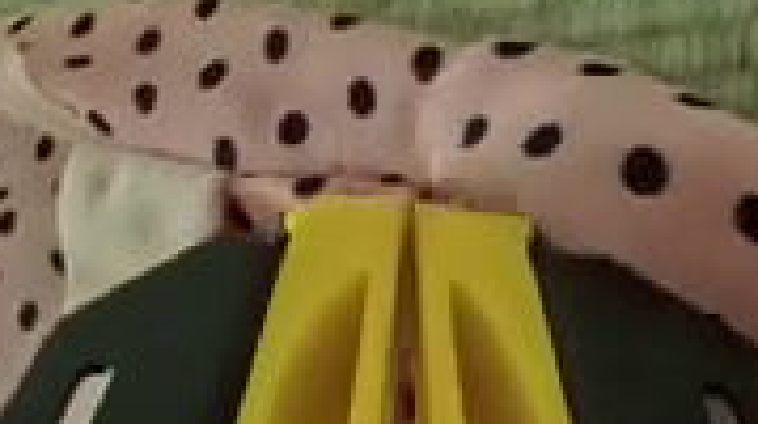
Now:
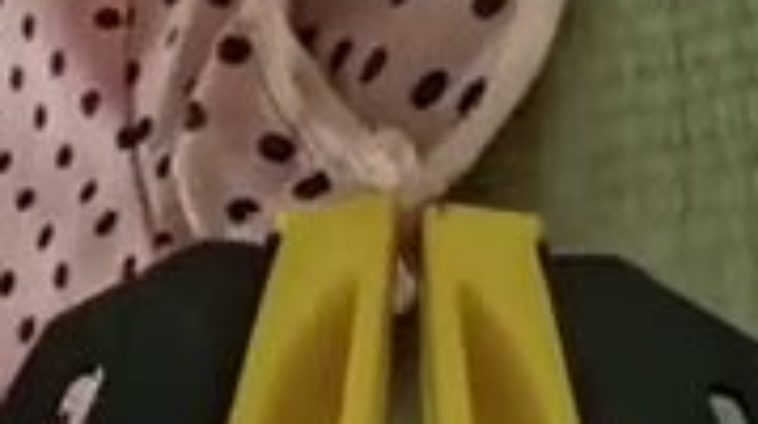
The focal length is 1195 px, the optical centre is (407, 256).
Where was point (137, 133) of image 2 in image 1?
out of view
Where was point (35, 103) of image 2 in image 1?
out of view
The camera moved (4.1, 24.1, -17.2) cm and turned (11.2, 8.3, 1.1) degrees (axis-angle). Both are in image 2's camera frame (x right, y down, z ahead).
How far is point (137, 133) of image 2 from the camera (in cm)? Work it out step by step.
Same point in image 1: out of view, so can't triangulate
Estimated depth ~ 29.5 cm
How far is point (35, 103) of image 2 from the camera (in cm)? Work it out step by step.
Same point in image 1: out of view, so can't triangulate
Estimated depth ~ 31.8 cm
